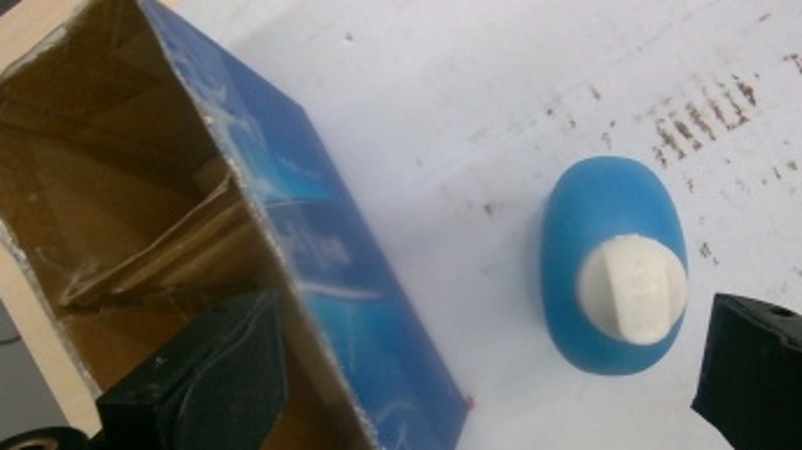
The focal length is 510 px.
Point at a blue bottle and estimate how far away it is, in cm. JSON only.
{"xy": [614, 283], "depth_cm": 15.2}
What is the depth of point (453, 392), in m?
0.337
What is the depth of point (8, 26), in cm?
39.6
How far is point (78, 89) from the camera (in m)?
0.240
